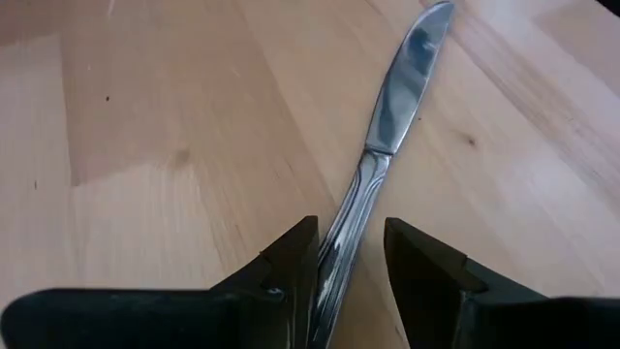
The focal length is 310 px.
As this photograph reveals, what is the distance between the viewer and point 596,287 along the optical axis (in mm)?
105

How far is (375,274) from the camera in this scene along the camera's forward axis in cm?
10.6

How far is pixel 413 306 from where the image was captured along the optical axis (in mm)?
79

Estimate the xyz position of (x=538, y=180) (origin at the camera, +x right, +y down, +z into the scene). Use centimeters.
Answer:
(8.9, 0.1, 12.3)

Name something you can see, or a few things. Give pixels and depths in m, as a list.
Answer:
- table knife [393, 115]: 0.133 m

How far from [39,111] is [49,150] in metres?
0.025

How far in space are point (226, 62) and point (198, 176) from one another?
6.3cm

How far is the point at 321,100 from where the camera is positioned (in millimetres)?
141

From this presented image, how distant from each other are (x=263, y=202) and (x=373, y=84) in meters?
0.075

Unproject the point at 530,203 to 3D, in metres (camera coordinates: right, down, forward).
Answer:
(0.083, 0.010, 0.119)

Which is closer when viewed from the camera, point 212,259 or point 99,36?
point 212,259

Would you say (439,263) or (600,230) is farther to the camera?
(600,230)

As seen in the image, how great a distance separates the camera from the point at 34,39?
161mm

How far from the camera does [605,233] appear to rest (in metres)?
0.114

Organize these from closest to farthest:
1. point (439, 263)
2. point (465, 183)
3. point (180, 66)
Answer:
point (439, 263), point (465, 183), point (180, 66)

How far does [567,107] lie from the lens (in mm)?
139

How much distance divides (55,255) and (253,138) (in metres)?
0.083

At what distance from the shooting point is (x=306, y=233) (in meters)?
0.090
